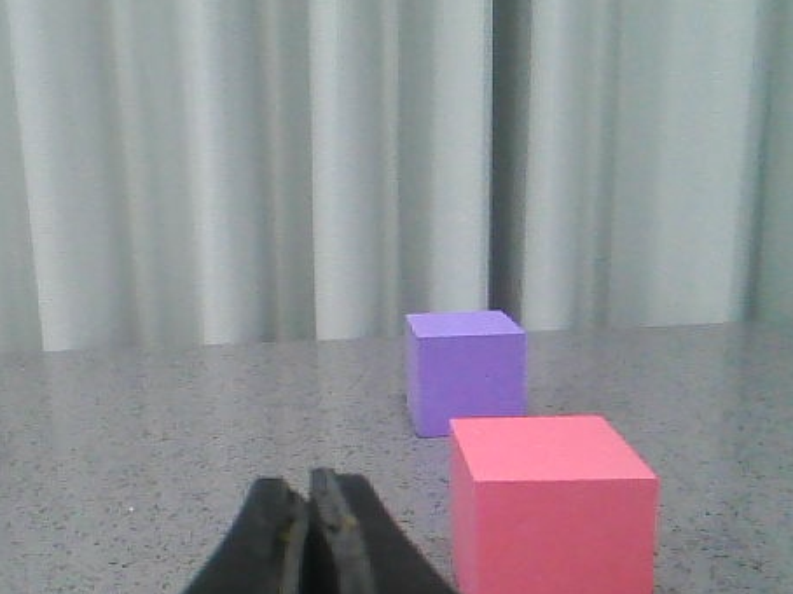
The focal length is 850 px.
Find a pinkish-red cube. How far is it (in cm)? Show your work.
Pixel: (552, 526)
Opposite edges: (453, 530), (656, 526)
Apparent size = √((656 - 453)² + (530 - 526)²) = 203 px
True size ≈ 7.2 cm
Depth = focal length · true size / apparent size = 850 · 7.2 / 203 = 30.1 cm
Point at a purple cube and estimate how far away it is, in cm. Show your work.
Pixel: (465, 369)
Opposite edges: (407, 376), (526, 372)
Apparent size = √((526 - 407)² + (376 - 372)²) = 119 px
True size ≈ 6.7 cm
Depth = focal length · true size / apparent size = 850 · 6.7 / 119 = 47.9 cm
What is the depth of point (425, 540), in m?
0.376
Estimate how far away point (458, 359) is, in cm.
48.2
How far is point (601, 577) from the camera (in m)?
0.294
